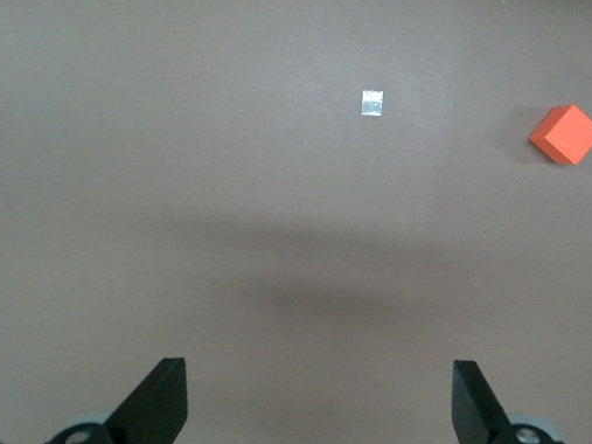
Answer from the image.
required jaw opening for the orange-red cube (millimeters) = 62
estimated depth of the small white scrap located at (x=373, y=99) (millimeters) = 546
